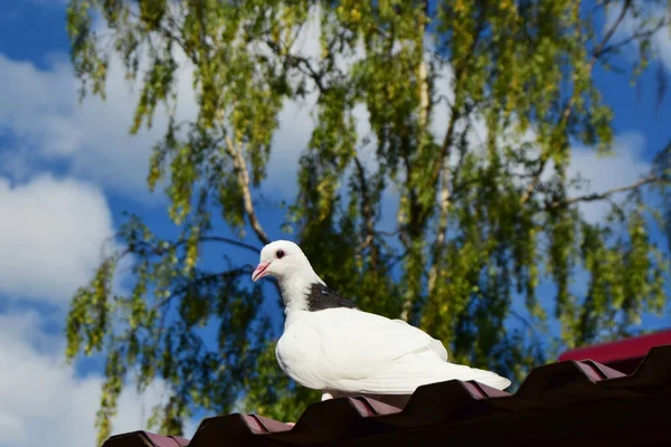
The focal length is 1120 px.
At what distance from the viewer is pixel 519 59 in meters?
13.9

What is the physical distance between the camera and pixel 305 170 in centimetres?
1407

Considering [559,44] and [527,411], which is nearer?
[527,411]

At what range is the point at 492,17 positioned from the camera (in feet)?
47.4

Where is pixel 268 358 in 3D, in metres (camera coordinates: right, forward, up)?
(-0.82, 13.88, -1.67)

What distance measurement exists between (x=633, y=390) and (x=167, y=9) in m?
13.6

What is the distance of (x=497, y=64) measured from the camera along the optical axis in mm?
14195

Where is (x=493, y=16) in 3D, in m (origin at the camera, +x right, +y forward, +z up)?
(2.04, 14.45, 2.68)

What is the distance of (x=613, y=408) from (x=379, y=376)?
1165 mm

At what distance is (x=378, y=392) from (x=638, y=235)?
11.1 m

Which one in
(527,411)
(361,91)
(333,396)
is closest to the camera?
(527,411)

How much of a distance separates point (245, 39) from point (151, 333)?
4010 millimetres

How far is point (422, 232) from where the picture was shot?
46.1 ft

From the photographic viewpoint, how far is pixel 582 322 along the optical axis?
14.1 meters

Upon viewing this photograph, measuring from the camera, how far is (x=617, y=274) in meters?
14.0

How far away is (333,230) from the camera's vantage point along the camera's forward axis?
14.0 metres

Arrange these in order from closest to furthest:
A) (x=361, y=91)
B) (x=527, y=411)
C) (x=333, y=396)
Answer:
(x=527, y=411), (x=333, y=396), (x=361, y=91)

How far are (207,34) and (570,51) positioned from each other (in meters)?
4.76

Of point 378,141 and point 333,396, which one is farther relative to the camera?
point 378,141

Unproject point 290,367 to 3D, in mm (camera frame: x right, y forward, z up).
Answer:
(-162, 4000, -514)

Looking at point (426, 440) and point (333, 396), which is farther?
point (333, 396)

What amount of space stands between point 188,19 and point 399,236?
4060 millimetres

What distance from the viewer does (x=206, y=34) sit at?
14812mm
